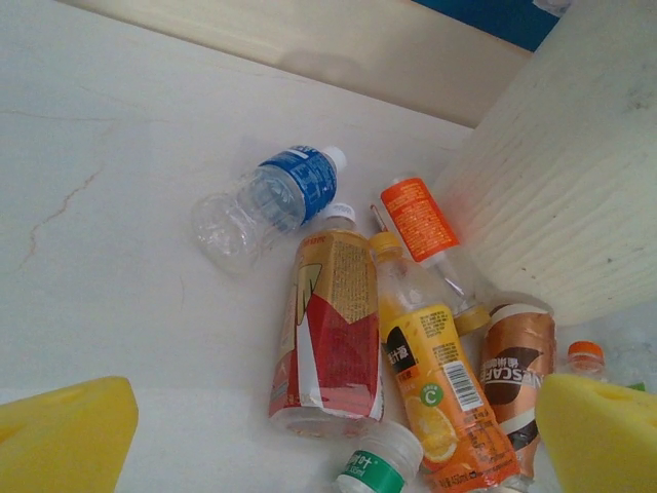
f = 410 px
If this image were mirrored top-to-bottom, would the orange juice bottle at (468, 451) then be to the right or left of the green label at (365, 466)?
Right
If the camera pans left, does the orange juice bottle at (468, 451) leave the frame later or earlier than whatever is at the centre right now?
Earlier
